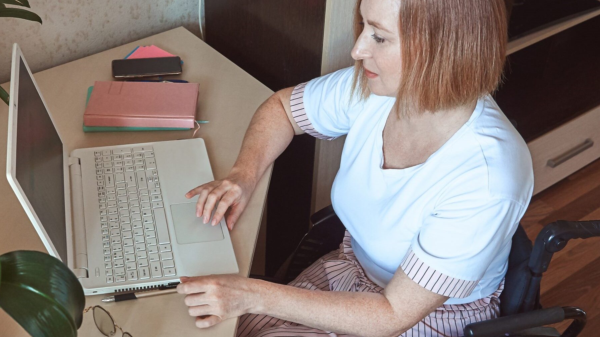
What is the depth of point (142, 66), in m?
1.51
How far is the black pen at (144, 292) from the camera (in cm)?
99.0
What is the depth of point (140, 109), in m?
1.34
